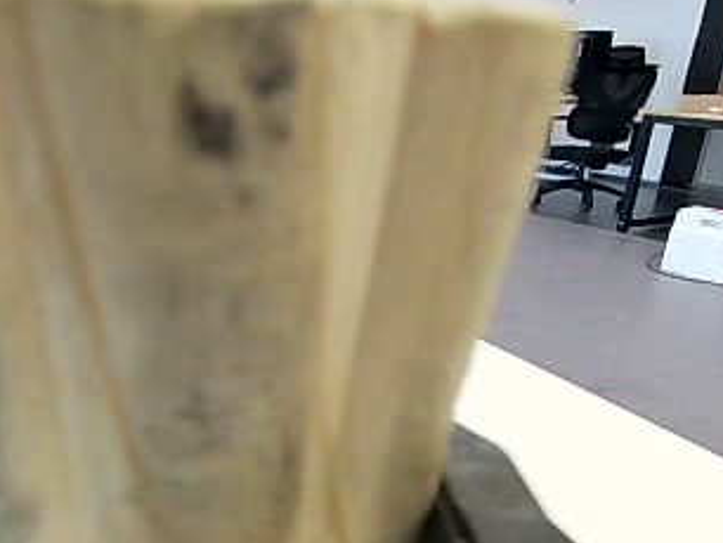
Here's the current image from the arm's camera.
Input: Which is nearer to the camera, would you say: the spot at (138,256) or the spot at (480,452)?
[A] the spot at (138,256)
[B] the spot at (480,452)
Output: A
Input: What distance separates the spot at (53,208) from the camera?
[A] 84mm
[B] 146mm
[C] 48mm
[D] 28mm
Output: C
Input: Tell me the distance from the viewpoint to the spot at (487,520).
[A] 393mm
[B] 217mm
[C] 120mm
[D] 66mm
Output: D
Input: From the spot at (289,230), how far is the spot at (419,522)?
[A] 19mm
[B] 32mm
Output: B
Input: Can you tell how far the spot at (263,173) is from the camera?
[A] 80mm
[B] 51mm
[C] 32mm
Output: B
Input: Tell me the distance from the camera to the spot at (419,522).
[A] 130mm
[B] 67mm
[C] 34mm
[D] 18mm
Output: B
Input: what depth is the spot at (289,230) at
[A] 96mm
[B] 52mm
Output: B
